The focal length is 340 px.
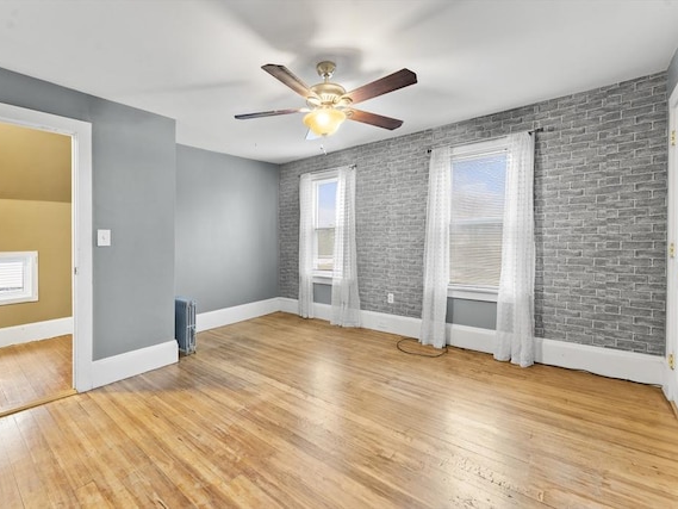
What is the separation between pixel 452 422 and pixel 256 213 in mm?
4132

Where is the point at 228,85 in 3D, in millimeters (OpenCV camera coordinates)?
(-915, -1389, 2765)

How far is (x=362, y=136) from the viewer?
434 centimetres

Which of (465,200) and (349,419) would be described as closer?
(349,419)

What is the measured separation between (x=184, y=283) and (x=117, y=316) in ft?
4.73

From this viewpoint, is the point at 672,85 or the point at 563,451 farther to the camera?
the point at 672,85

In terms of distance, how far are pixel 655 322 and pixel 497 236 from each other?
1.43m

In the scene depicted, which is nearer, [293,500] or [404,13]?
[293,500]

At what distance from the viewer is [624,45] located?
2.40 meters

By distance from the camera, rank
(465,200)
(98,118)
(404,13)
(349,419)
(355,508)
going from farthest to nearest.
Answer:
(465,200), (98,118), (349,419), (404,13), (355,508)

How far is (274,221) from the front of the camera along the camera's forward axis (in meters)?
5.76

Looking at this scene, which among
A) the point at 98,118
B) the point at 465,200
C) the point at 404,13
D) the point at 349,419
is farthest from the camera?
the point at 465,200

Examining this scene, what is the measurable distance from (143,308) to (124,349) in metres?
0.40

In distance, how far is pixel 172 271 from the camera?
3467 millimetres

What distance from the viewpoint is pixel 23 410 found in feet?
7.92

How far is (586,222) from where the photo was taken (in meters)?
3.18

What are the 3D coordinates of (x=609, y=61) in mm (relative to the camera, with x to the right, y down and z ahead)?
(1997, -1430, 2614)

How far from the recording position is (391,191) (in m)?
4.50

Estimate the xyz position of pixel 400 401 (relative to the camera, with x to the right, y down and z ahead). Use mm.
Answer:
(473, 1132, 2657)

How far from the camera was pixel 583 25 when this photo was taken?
2.13 metres

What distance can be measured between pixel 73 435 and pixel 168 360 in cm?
125

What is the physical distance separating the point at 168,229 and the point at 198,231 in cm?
120

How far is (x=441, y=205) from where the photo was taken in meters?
3.96
